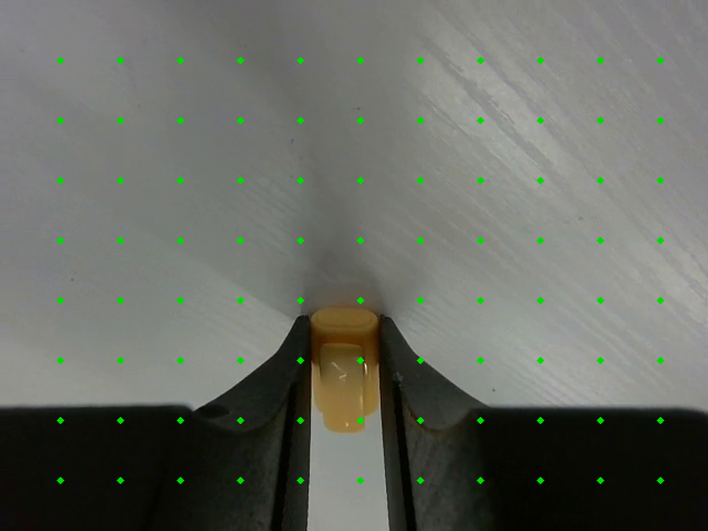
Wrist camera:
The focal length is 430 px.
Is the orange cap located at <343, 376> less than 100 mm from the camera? no
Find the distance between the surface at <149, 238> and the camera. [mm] about 134 mm
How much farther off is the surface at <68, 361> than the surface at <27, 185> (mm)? about 35 mm
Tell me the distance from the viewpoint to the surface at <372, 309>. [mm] about 146 mm
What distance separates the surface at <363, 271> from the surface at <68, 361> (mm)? about 117 mm
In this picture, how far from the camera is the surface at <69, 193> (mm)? about 127 mm
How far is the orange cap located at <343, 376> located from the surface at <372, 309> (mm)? about 25 mm
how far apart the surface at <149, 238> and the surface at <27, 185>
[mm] about 37 mm
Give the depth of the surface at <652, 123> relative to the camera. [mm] about 114 mm
